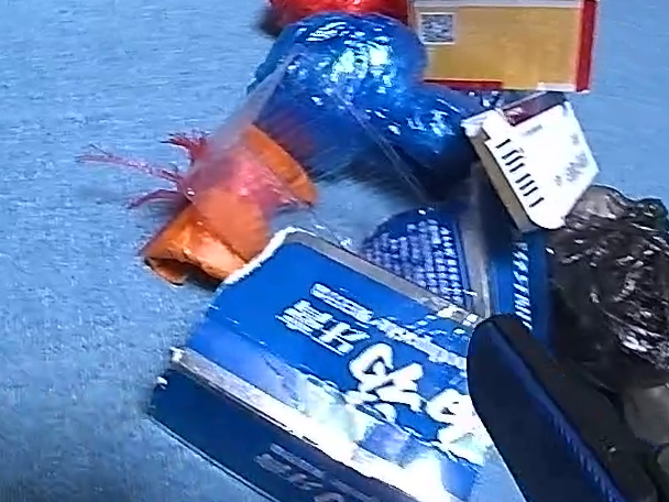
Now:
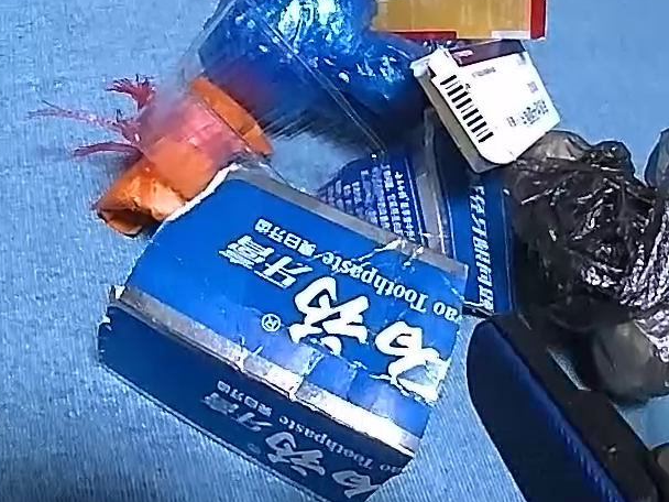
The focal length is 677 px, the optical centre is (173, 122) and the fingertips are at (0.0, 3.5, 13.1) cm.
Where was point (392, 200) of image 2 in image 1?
[438, 257]
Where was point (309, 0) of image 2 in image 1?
[363, 51]
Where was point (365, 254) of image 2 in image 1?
[419, 322]
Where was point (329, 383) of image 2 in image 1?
[382, 449]
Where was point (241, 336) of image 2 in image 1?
[298, 402]
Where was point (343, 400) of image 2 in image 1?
[395, 465]
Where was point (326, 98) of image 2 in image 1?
[375, 150]
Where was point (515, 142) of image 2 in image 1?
[561, 203]
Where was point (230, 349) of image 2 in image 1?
[287, 414]
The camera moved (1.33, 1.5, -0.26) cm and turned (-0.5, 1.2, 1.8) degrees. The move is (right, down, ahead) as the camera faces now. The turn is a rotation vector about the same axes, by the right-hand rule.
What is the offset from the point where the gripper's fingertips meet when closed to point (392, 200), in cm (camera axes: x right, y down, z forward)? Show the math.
Same point in image 1: (438, 257)
Lens distortion: too large to triangulate
Estimated depth ~ 22.2 cm
Right of the camera ~ 7.5 cm
Down from the camera ~ 2.7 cm
Offset = (right, down, depth) - fingertips = (7.5, 2.7, 22.2) - (0.0, 3.5, 13.1) = (7.5, -0.8, 9.1) cm
Between the fingers? no
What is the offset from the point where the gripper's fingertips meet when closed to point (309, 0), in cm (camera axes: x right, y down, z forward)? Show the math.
Same point in image 1: (363, 51)
Lens distortion: small
Without the rotation = (363, 51) rotated by (0.5, -1.2, -1.8) degrees = (346, 40)
Disparity in y = 40 - 0 = 40 px
Pixels from centre = 40 - 122 = -82 px
Depth = (focal length * move down - pixels from centre * move ahead) / disparity = (677 * 1.5 - (-82) * (-0.26)) / 40 = (1015.5 - 21.32) / 40 = 994.18 / 40 = 24.9 cm
Right of the camera ~ 5.2 cm
Down from the camera ~ -4.6 cm
Offset = (right, down, depth) - fingertips = (5.2, -4.6, 24.9) - (0.0, 3.5, 13.1) = (5.2, -8.1, 11.8) cm
Between the fingers? no
